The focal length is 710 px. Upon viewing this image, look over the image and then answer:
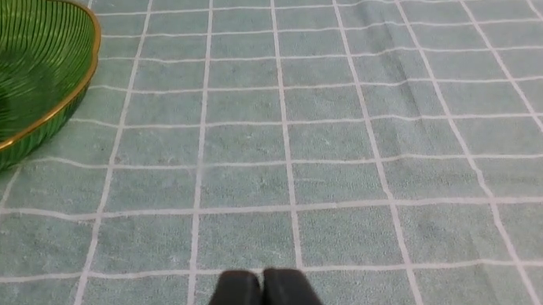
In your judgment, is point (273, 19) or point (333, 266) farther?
point (273, 19)

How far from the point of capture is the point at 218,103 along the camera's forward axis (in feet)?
1.410

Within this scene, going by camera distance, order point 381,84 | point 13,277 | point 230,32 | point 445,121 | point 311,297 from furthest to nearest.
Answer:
point 230,32, point 381,84, point 445,121, point 13,277, point 311,297

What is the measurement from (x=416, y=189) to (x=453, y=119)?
0.070 m

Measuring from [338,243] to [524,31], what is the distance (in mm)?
251

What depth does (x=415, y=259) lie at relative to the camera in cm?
31.9

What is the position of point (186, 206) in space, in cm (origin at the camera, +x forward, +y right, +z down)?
(35.0, -4.2, 2.7)

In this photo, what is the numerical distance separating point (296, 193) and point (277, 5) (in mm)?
226

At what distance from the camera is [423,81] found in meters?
0.443

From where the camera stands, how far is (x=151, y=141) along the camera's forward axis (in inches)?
15.68

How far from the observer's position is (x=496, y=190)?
356 mm

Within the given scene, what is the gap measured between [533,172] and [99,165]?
0.225 m

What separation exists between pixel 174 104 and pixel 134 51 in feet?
0.256

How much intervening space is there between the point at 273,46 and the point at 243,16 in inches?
2.15

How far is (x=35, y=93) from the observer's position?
43.9cm

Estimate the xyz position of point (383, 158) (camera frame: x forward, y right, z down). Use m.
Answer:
(0.379, 0.059, 0.003)

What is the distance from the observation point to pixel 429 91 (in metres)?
0.434

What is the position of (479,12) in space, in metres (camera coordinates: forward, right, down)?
(0.521, 0.150, -0.101)

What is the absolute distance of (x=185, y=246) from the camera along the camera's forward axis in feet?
1.079

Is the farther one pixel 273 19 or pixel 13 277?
pixel 273 19

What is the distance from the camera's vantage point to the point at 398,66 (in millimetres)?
460

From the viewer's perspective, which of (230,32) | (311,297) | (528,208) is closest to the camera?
(311,297)

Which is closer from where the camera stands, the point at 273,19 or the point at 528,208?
the point at 528,208
